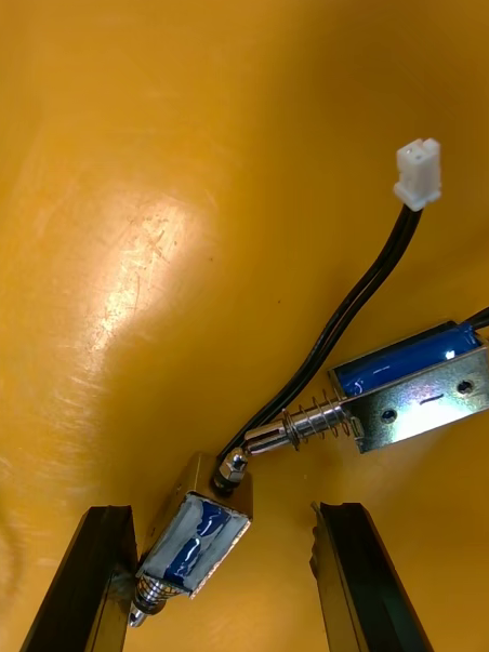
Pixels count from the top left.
What's the distance to the surface at 42,168 from the camera position? (in inches)
3.3 inches.
Quick one: depth of the surface at 79,242? (in inches)
3.5 inches.
Of the surface at 275,637 and the surface at 266,248, which sits deeper in the scene?
The surface at 275,637.
Work out how far the surface at 176,295 is from the camera's viewpoint. (in inches)
3.6 inches.
